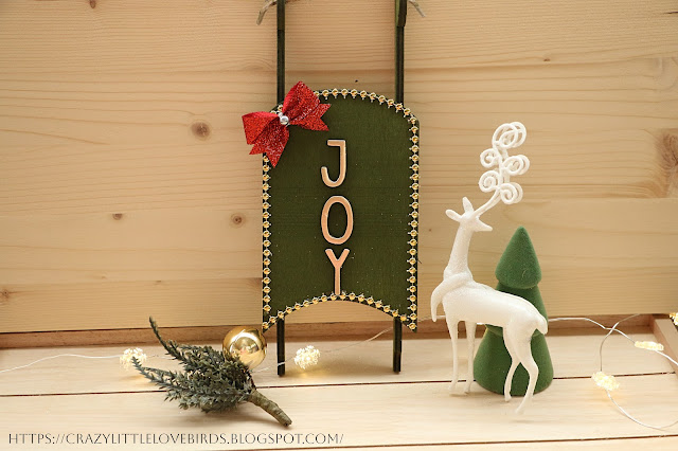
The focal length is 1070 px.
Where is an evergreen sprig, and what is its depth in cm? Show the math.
Position in the image: (207, 379)
Edge pixels: (132, 358), (291, 421)
Size in pixels = √((291 − 132)² + (421 − 358)²) = 171 px
True size ≈ 11.2 cm
Depth = focal length × true size / size in pixels = 1070 × 11.2 / 171 = 70.1 cm
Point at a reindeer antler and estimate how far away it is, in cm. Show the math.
Position in the image: (503, 166)
Edge pixels: (481, 214), (513, 122)
Size in pixels = √((513 − 481)² + (214 − 122)²) = 97 px
True size ≈ 6.5 cm
Depth = focal length × true size / size in pixels = 1070 × 6.5 / 97 = 71.7 cm
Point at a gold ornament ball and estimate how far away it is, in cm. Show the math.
Position in the image: (246, 345)
Edge pixels: (228, 332), (263, 358)
Size in pixels = √((263 − 228)² + (358 − 332)²) = 44 px
True size ≈ 2.9 cm
Depth = focal length × true size / size in pixels = 1070 × 2.9 / 44 = 70.5 cm
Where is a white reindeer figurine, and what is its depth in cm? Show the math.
Position in the image: (484, 295)
Edge pixels: (499, 126), (505, 399)
Size in pixels = √((505 − 499)² + (399 − 126)²) = 273 px
True size ≈ 18.1 cm
Depth = focal length × true size / size in pixels = 1070 × 18.1 / 273 = 70.9 cm
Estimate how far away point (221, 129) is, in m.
0.783
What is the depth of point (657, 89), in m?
0.796
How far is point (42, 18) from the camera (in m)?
0.764
